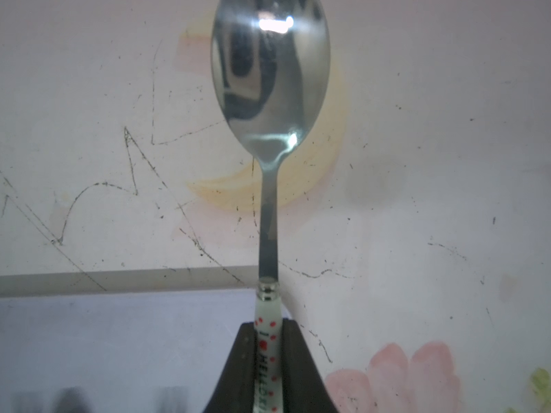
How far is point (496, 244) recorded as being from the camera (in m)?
0.185

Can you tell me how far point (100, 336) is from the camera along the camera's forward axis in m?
0.177

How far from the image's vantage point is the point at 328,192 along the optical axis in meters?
0.181

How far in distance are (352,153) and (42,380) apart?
0.295 meters

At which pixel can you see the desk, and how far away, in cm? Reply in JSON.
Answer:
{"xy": [45, 107], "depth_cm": 17.5}

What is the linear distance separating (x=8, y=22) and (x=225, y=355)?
0.300 m

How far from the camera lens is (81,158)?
17.6cm

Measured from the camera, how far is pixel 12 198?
0.176 metres

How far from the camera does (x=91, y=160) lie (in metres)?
0.176

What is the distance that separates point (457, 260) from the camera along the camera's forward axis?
18.5cm

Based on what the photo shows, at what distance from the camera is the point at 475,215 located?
0.184m

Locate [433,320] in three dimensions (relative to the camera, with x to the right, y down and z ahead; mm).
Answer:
(121, 82, 186)

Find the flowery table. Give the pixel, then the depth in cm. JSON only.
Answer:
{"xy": [439, 179], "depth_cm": 18.3}

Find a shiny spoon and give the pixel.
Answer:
(270, 71)

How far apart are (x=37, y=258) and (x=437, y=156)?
32.3 centimetres

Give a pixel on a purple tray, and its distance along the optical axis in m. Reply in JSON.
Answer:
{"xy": [82, 340], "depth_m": 0.177}

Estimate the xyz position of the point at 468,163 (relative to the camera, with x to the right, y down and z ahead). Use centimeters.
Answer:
(14.7, -3.1, 18.3)

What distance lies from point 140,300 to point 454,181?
0.842ft
